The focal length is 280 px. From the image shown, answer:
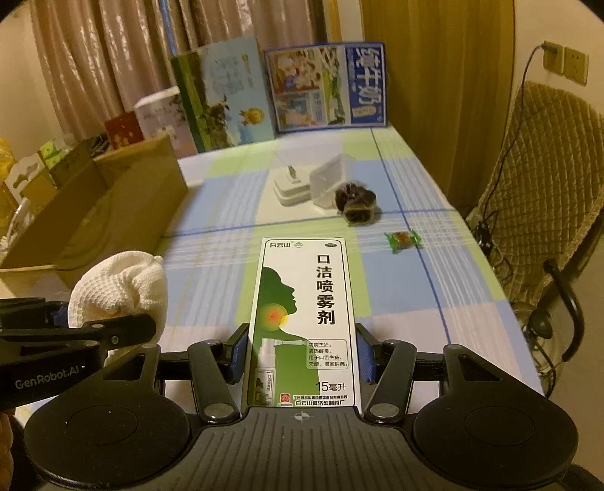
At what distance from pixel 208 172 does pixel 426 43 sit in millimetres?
678

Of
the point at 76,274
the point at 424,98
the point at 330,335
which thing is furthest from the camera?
the point at 424,98

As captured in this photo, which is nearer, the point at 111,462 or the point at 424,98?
the point at 111,462

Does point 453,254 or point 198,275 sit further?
point 198,275

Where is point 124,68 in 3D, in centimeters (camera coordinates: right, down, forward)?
(-103.6, -112.9, 111.8)

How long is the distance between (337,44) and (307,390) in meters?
0.678

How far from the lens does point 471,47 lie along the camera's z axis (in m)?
0.529

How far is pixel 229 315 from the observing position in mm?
312

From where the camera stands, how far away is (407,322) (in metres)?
0.274

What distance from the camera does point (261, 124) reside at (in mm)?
627

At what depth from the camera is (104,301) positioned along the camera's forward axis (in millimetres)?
149

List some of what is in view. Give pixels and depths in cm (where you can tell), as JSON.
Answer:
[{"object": "dark scrunchie", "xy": [357, 202], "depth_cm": 37.7}, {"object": "clear plastic case", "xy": [327, 180]}, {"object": "green-and-white mouth spray box", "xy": [304, 314], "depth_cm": 13.4}, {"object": "green-wrapped candy", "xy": [403, 240], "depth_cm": 34.9}]

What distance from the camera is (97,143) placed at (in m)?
1.236

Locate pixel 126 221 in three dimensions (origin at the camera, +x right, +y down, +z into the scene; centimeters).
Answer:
(-24.6, -5.7, 34.1)

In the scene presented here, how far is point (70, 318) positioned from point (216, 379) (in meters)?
0.145

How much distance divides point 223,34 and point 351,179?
1341 millimetres

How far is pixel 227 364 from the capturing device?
9.4 cm

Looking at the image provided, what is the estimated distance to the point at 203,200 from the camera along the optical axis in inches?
19.69
